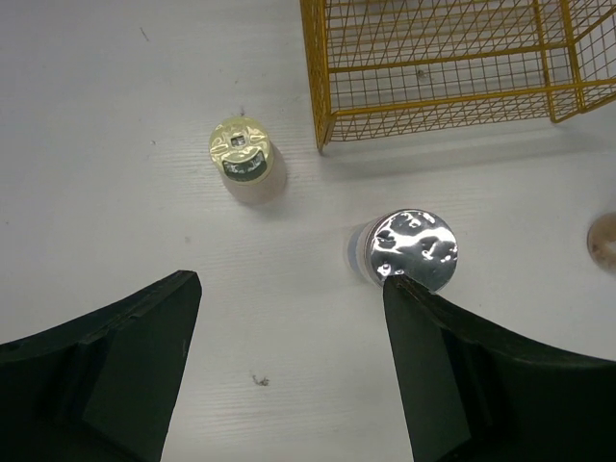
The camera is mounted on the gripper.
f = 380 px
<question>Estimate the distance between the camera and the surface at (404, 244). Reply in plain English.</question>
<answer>Roughly 23.7 centimetres.</answer>
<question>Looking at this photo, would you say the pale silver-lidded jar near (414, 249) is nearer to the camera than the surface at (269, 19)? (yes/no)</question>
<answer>yes</answer>
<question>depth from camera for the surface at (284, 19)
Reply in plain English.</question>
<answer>Depth: 39.4 centimetres.</answer>
